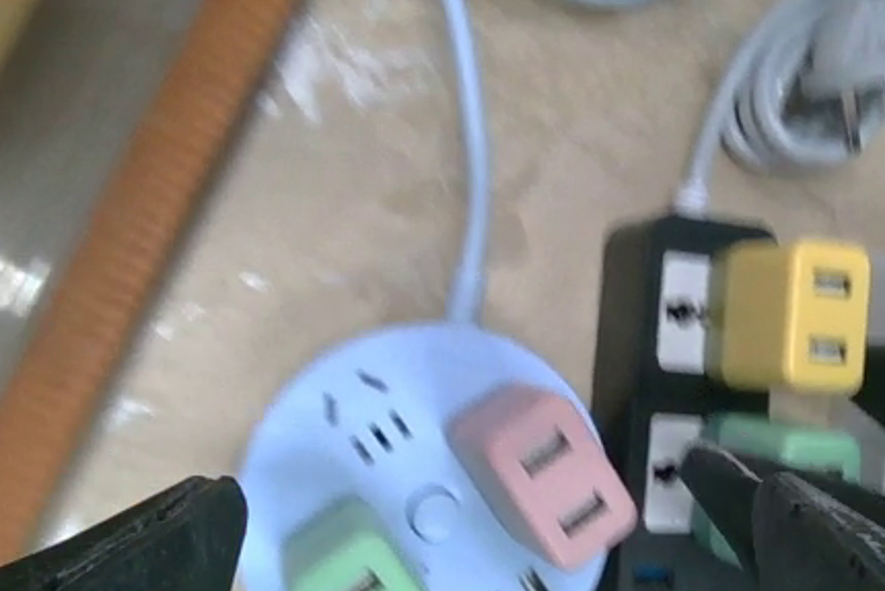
Which side edge, right or left, would the yellow plug leave the frame through if it took the shortest horizontal path out? Right.
Does the left half of the photo contain more or less of the yellow plug than the right half? Less.
